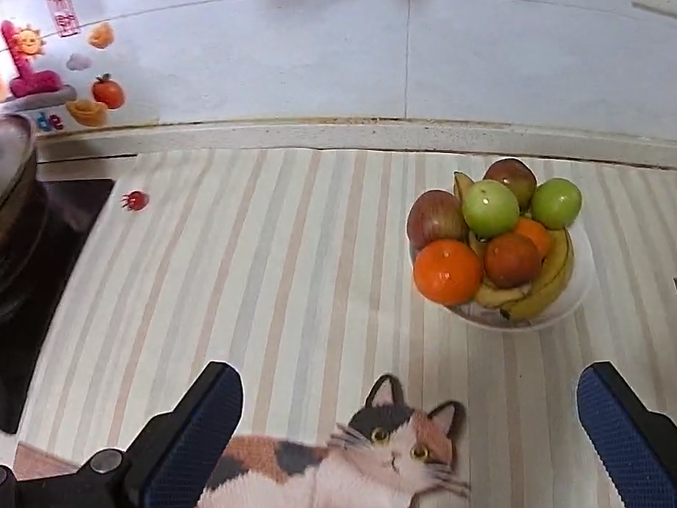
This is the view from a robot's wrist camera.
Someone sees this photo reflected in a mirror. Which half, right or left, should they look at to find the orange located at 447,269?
left
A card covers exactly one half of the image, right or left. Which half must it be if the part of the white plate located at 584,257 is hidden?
right
